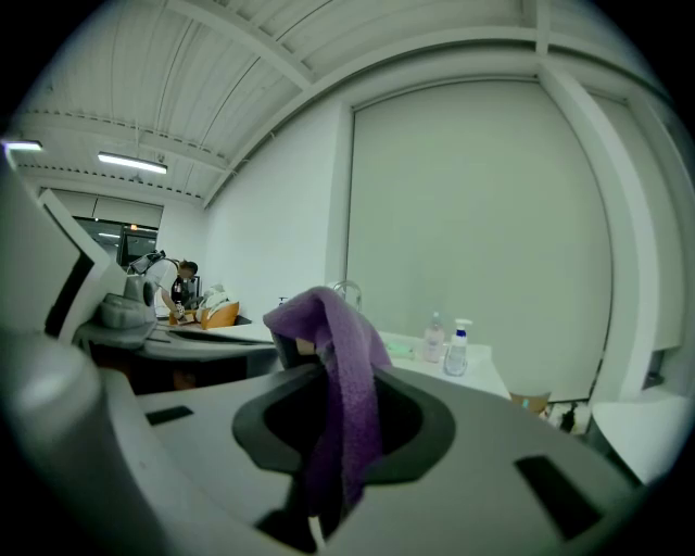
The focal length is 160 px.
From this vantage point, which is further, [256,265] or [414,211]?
[256,265]

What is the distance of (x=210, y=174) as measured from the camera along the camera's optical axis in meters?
2.10

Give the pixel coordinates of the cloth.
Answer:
(345, 391)

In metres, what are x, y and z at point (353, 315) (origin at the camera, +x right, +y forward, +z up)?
(0.003, 0.098, -0.022)

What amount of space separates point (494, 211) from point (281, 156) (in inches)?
66.89

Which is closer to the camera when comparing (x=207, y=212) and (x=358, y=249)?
(x=358, y=249)

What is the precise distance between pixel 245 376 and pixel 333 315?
0.07 metres

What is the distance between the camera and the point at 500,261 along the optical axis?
1.913 ft

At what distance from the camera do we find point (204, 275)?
2.45 meters

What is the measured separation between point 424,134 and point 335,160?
58.9 cm

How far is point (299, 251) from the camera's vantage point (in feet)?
3.26

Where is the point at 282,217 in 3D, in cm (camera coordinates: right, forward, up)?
(-48.9, 112.6, 46.1)

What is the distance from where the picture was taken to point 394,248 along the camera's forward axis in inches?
33.63

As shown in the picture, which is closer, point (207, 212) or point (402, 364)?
point (402, 364)

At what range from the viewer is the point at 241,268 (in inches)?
57.44

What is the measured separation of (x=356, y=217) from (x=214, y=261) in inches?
93.29

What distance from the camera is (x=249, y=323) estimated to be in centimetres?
125.9

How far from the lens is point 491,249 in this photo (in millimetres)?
605
